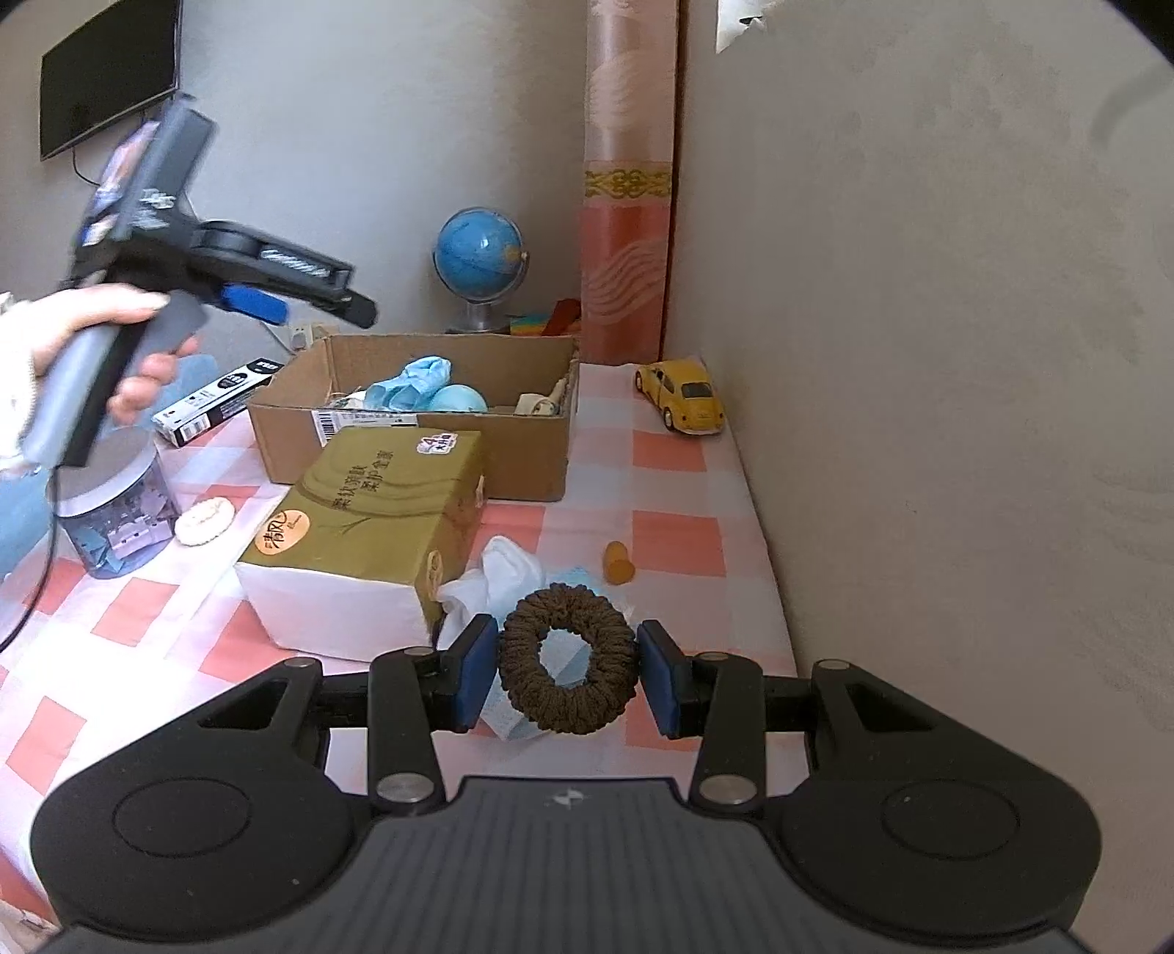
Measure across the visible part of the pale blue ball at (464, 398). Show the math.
Real size ≈ 3.8 cm
Edges: (432, 398), (483, 398)
Size in the image = 483 - 432 = 51 px
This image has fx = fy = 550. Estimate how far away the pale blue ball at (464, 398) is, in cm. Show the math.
Distance from the camera = focal length × real size / size in the image = 550 × 3.8 / 51 = 41.0 cm
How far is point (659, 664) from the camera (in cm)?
11.1
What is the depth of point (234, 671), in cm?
23.8
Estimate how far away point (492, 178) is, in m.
1.134
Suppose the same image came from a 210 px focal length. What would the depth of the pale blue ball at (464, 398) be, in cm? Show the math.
Distance from the camera = focal length × real size / size in the image = 210 × 3.8 / 51 = 15.6 cm
